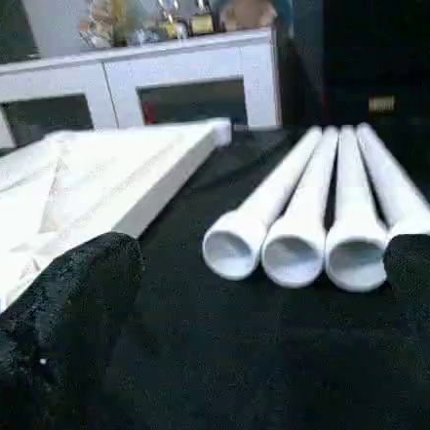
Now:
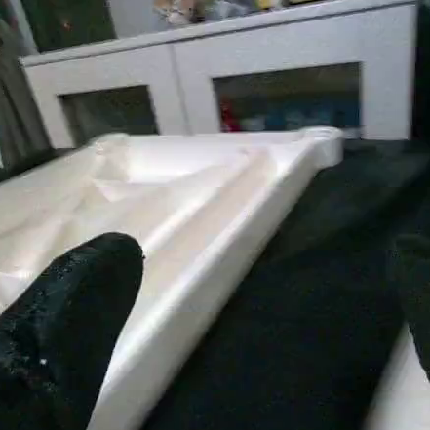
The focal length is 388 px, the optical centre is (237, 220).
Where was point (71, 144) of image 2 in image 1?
[11, 145]
